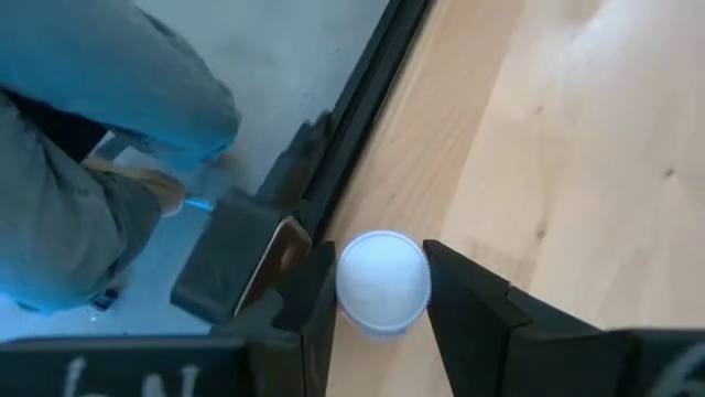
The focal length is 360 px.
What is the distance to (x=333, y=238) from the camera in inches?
7.14

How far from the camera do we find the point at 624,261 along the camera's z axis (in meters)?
0.167

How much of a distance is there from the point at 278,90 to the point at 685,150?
42.68 inches

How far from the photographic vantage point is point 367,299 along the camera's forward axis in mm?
93

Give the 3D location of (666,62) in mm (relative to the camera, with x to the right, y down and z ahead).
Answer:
(178, -76, 199)

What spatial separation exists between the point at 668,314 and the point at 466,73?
0.153 metres

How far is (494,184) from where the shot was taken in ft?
0.601

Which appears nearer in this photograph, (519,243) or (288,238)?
(288,238)

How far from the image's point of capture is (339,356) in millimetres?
162

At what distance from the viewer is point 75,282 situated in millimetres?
485

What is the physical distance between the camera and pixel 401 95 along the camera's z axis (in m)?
0.205

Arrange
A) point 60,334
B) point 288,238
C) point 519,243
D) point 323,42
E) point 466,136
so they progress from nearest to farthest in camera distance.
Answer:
point 288,238 < point 519,243 < point 466,136 < point 60,334 < point 323,42

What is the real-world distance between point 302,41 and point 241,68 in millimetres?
221

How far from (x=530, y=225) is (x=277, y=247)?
0.405 ft

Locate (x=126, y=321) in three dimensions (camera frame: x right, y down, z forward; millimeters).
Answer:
(-594, 328, 933)

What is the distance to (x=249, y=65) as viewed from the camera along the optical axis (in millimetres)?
1178

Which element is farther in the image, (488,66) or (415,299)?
(488,66)

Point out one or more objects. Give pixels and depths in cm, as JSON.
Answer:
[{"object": "white cap", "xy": [383, 280], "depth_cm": 9.5}]
